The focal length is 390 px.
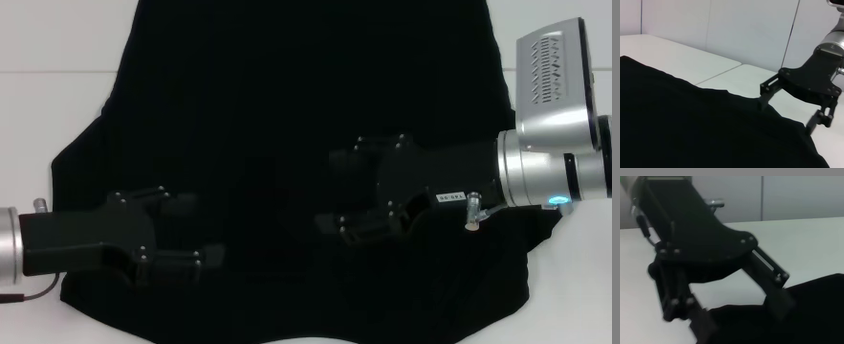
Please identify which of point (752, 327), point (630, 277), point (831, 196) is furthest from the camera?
point (831, 196)

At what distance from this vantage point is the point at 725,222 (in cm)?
77.0

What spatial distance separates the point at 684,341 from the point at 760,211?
39.5 centimetres

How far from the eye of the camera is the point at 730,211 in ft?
2.489

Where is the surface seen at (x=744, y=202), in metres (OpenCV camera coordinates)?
(0.024, -0.111, 0.752)

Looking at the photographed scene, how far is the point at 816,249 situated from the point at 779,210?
18.3 cm

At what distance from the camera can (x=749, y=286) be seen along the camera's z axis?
0.523 m

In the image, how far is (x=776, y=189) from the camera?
74.4 centimetres

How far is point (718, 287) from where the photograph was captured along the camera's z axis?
0.523m

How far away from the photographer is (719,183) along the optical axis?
729 mm

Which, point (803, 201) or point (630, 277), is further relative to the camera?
point (803, 201)

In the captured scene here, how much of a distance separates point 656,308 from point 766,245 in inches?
8.47

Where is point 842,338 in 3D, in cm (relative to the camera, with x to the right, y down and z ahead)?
(11.9, 8.5, 42.3)

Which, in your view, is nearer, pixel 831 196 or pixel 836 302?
pixel 836 302

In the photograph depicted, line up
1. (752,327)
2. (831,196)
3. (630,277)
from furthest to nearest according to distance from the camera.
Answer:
(831,196) > (630,277) > (752,327)

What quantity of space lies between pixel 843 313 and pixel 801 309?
0.049 meters

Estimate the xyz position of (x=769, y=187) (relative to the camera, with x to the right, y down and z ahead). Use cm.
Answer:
(7.1, -13.8, 74.1)

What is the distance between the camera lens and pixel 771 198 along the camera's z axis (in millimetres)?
753

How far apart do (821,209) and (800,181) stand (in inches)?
3.07

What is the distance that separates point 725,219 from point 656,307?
322 millimetres

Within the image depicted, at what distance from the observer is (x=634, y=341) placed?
1.418 ft

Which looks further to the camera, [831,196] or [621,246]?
[831,196]

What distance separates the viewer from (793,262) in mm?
571
